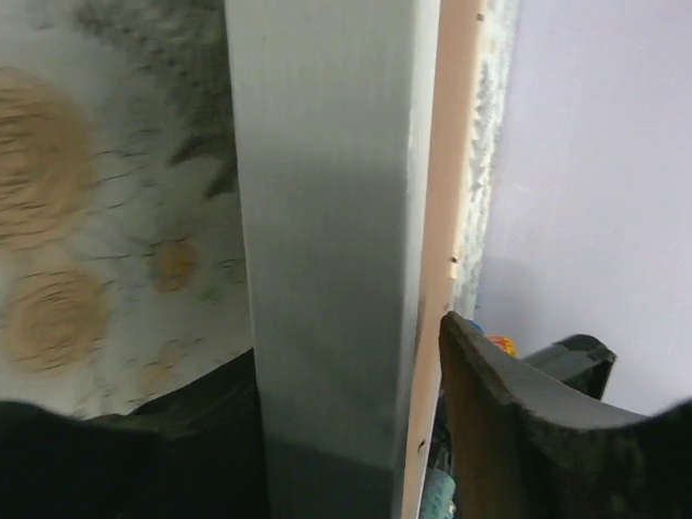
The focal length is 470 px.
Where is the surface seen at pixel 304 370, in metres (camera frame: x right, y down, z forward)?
(-0.007, 0.018, 0.078)

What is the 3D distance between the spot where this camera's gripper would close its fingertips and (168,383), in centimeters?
7.9

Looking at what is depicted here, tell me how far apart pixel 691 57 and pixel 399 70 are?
603 millimetres

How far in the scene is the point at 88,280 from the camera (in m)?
0.133

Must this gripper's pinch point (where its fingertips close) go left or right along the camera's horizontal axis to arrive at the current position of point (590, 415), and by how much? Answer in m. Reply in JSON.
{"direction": "right", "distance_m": 0.026}

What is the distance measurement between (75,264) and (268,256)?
0.085 m

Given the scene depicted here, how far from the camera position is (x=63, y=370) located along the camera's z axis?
0.132m

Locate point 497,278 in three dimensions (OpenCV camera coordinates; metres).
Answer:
(0.227, 0.028, 0.684)

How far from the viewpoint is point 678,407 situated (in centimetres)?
3.4

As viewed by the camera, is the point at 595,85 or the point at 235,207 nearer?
the point at 235,207

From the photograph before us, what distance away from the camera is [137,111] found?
136 mm

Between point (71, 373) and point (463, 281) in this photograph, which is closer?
point (71, 373)

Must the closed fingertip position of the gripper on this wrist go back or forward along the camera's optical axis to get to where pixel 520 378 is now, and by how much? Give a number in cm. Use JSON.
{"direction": "back", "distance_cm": 6.1}

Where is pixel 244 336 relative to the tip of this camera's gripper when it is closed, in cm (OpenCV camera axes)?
(-5.2, 1.3, 5.3)

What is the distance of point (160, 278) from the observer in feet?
0.510

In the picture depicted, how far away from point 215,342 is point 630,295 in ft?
1.942

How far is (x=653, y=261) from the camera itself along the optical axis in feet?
1.858

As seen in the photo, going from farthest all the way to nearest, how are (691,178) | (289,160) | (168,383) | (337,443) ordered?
(691,178), (168,383), (337,443), (289,160)

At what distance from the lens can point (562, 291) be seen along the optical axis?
64.0 cm

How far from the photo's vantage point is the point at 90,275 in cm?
13.3

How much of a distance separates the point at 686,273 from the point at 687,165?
0.134m

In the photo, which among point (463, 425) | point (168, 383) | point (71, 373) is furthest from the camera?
point (168, 383)

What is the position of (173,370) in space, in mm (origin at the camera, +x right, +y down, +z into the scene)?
(-61, 39, 169)

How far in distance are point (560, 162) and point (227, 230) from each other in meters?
0.533

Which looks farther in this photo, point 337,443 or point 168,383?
point 168,383

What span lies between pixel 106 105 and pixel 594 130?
0.578 m

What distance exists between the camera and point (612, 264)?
59.4 cm
